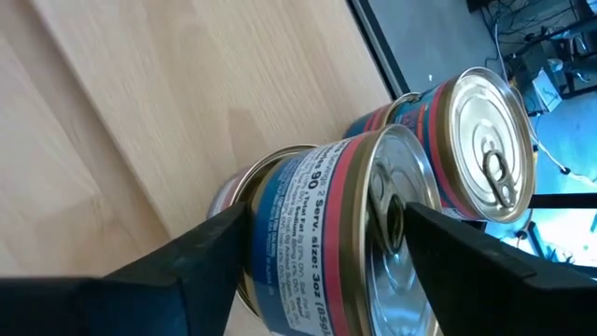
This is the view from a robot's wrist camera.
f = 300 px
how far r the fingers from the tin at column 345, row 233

Close to 32mm.

